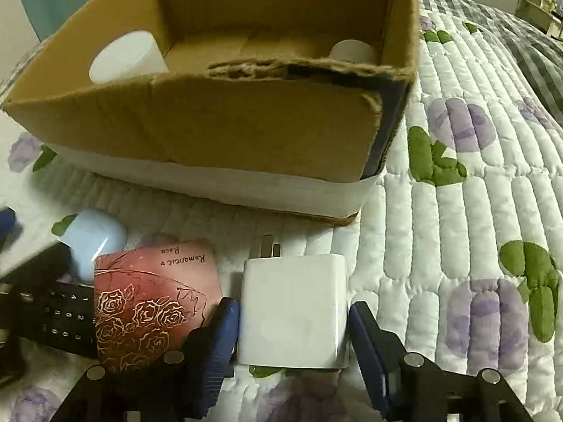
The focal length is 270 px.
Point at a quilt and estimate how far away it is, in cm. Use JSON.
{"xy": [450, 225], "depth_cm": 12.1}
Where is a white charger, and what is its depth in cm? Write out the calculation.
Pixel: (294, 309)
Endpoints: (240, 311), (347, 312)
Size in the image = √((347 − 240)² + (312 − 311)²) = 107 px
Real size ≈ 4.3 cm
Distance = focal length × real size / size in the image = 270 × 4.3 / 107 = 10.9 cm
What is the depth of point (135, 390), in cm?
6.0
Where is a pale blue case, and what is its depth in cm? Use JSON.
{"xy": [90, 238], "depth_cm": 13.3}
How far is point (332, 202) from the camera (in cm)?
11.3
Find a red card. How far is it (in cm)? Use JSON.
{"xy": [148, 300], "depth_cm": 11.6}
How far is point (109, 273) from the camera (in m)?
0.120
